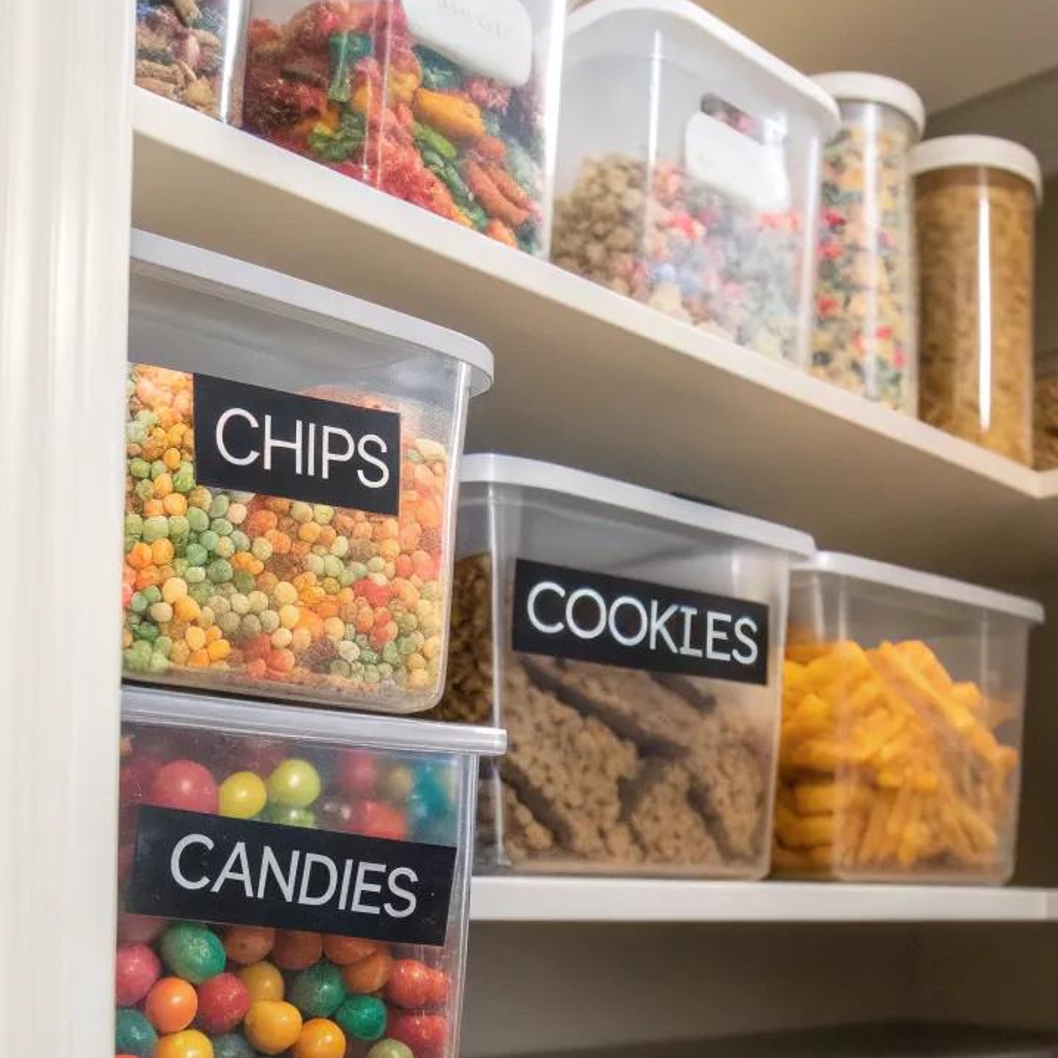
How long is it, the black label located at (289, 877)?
About 11.6 centimetres
